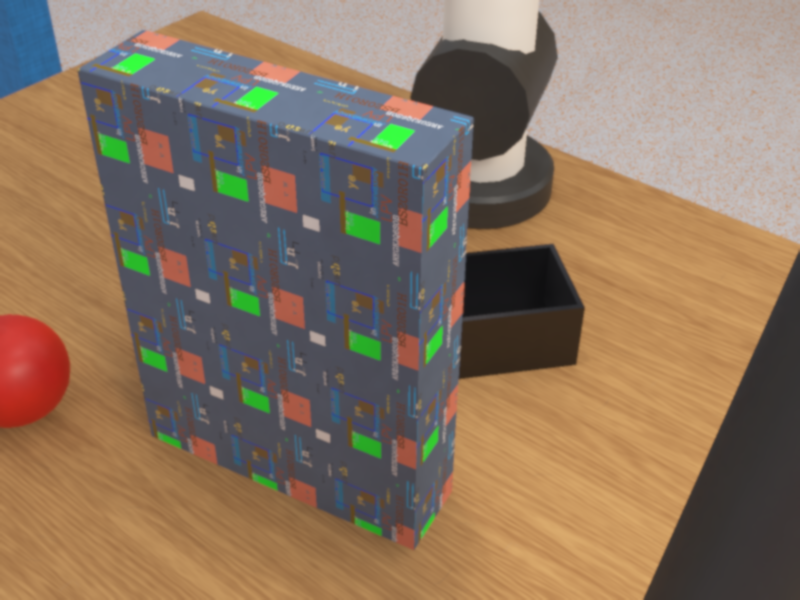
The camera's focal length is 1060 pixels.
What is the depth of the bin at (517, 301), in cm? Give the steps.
True size ≈ 10.0 cm
Endpoints: (512, 248), (524, 370)
Size in pixels = √((524 − 512)² + (370 − 248)²) = 123 px
Distance = focal length × true size ÷ size in pixels = 1060 × 10.0 ÷ 123 = 86.2 cm
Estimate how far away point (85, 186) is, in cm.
101.7
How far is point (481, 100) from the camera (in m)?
0.892
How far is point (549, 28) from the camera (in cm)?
95.2
